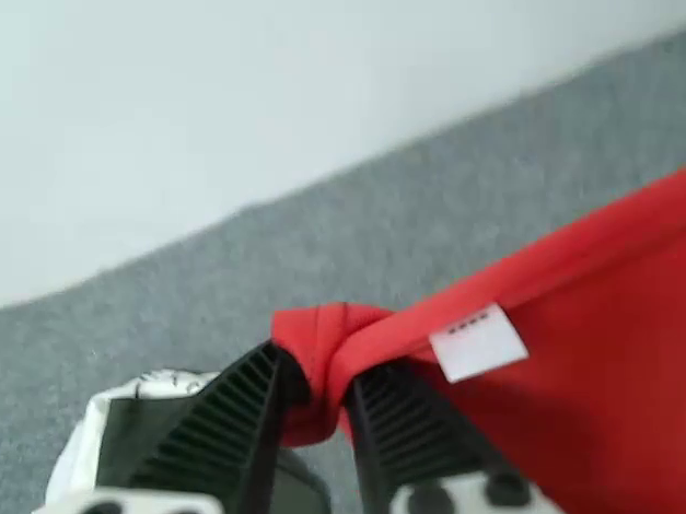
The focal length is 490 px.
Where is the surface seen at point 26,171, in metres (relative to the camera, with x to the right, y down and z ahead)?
(-0.303, -0.082, 0.475)

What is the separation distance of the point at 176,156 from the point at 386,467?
1.545 feet

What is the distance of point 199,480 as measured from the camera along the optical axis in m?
0.080

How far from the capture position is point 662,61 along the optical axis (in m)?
0.500

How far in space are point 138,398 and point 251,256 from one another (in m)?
0.178

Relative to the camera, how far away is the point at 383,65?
1.580ft

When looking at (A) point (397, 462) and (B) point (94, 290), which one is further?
(B) point (94, 290)

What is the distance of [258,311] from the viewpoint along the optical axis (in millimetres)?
462

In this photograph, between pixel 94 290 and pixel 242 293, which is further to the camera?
pixel 94 290

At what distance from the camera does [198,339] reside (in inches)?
18.29

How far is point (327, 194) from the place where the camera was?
21.10 inches

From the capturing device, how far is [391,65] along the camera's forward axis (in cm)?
48.3

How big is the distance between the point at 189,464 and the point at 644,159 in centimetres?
47.0

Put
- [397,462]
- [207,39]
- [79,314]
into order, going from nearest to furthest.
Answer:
[397,462], [207,39], [79,314]

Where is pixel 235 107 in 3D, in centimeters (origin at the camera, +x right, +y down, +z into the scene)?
(-10.3, -14.4, 47.9)

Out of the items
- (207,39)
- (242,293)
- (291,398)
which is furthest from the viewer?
(242,293)

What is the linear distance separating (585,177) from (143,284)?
1.496 feet

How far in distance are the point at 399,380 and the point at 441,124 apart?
0.476 m

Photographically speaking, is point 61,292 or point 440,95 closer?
point 440,95

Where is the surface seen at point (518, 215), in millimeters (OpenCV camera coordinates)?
(154, -36, 437)

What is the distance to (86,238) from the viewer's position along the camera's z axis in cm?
54.8

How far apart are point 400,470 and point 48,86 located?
1.533 feet

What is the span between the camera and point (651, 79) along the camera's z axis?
1.608 ft
